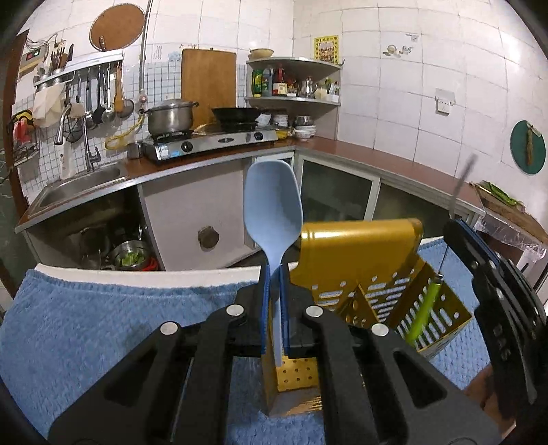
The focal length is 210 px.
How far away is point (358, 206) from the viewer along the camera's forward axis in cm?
108.3

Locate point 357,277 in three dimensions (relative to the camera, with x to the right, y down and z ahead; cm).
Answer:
(6.2, 4.4, 14.6)

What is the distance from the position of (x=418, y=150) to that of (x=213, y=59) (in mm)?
1562

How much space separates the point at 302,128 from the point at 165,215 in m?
1.255

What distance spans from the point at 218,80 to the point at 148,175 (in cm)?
96.7

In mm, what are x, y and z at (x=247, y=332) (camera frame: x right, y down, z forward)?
(-9, 41, 67)

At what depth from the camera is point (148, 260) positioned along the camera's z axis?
36.03 inches

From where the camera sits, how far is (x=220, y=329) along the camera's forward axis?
6.3 cm

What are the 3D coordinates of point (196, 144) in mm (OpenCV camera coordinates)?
(-349, -337, 878)

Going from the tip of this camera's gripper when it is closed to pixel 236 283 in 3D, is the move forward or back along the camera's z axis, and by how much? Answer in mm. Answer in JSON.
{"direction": "forward", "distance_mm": 157}

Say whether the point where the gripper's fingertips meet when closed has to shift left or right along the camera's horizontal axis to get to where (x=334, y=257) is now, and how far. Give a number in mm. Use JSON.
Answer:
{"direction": "right", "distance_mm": 39}

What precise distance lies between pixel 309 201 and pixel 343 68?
1136mm

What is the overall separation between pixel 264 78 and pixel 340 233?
65.80 inches

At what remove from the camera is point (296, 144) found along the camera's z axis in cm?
126.3

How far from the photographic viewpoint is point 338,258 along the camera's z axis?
13.3 cm

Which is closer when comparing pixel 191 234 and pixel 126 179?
pixel 126 179

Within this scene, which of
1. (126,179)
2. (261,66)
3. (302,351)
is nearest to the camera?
(302,351)

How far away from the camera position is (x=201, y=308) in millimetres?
247

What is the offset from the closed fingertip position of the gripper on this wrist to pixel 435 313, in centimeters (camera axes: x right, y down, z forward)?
(14.2, 4.8, 0.0)

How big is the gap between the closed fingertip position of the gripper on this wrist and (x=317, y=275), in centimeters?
3.0

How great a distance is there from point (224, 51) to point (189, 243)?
134.7cm

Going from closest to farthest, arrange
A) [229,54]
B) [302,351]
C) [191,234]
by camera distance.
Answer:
[302,351] < [191,234] < [229,54]

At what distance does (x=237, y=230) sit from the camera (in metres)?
1.273

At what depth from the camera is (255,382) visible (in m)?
0.168

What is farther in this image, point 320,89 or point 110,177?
point 320,89

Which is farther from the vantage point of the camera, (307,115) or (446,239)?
(307,115)

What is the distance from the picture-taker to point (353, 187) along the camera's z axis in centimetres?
106.0
